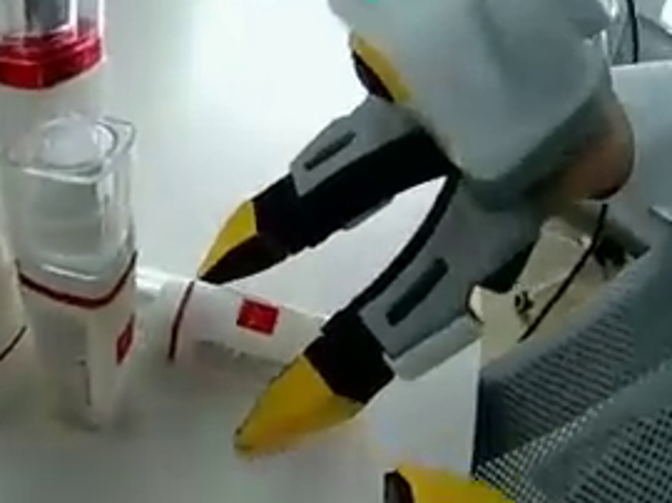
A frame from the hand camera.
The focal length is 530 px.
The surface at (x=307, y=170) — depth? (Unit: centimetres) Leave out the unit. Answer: 21.8
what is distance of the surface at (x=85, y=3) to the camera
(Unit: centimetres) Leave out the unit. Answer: 13.4
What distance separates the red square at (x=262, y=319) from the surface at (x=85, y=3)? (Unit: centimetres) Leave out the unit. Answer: 13.4
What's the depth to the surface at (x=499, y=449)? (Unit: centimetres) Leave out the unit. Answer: 24.0
